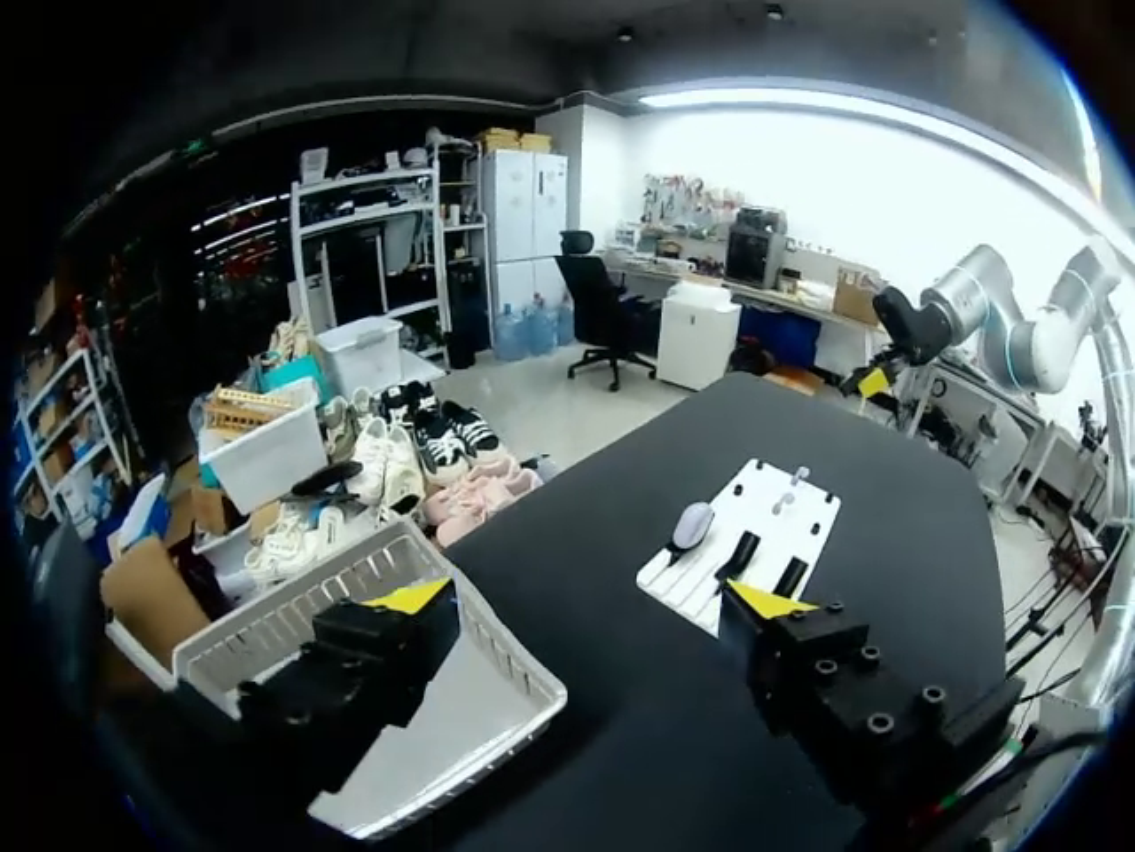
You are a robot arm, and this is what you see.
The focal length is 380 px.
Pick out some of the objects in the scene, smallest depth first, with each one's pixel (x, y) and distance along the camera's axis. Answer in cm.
1. white plastic board: [790, 522], 42.7 cm
2. white sneaker: [403, 489], 75.6 cm
3. white sneaker: [371, 449], 81.6 cm
4. black sneaker: [442, 453], 88.5 cm
5. black sneaker: [481, 444], 93.0 cm
6. black sneaker: [394, 403], 107.3 cm
7. white plastic bin: [364, 352], 112.5 cm
8. black sneaker: [422, 398], 113.4 cm
9. white cabinet: [697, 336], 231.6 cm
10. black office chair: [607, 320], 239.7 cm
11. white cabinet: [550, 171], 282.1 cm
12. blue water bottle: [509, 327], 293.2 cm

